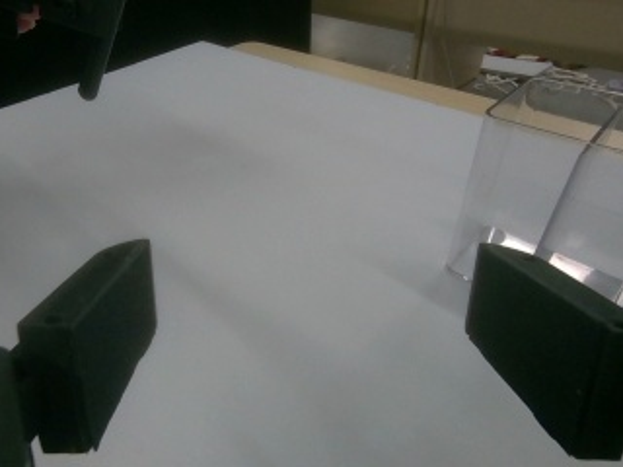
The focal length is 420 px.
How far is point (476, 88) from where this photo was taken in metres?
2.013

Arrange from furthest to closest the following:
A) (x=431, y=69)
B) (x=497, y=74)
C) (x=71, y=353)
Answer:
(x=497, y=74), (x=431, y=69), (x=71, y=353)

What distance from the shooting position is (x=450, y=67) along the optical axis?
1765 mm

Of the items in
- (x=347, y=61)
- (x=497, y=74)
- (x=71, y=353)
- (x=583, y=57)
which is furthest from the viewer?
(x=347, y=61)

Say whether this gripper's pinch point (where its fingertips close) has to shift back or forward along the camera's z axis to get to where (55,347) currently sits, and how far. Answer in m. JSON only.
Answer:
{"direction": "back", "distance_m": 0.053}

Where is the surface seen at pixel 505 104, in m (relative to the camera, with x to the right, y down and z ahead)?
(0.094, -0.064, 0.216)

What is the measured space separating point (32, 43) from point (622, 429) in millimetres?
1034

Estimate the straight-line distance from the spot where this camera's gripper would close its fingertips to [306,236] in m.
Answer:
0.179

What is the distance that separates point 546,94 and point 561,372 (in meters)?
0.203

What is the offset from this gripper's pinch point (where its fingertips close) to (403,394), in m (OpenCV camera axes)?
(0.045, 0.068, 0.092)

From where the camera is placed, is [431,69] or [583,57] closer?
[583,57]

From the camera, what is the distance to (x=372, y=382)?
20.9 centimetres

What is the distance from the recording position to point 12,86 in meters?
0.784

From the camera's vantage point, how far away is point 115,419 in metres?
0.191

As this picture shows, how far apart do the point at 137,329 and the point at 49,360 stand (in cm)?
2.2

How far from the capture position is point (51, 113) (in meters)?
0.448

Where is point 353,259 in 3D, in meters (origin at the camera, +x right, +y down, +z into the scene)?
(0.026, 0.017, 0.274)

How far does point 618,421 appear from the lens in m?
0.069

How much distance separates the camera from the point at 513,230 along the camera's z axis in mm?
225

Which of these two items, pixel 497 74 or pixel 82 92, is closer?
pixel 82 92

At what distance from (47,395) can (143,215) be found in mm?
265

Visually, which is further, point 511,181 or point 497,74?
point 497,74

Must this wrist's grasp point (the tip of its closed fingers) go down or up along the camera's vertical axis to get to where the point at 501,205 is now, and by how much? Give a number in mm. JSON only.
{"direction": "up", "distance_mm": 23}

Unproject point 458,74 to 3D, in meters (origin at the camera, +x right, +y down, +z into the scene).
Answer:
(0.626, -0.682, 1.877)

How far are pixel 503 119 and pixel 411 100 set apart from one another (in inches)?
10.68

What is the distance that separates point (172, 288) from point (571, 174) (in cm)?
21.5

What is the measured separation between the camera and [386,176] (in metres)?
0.347
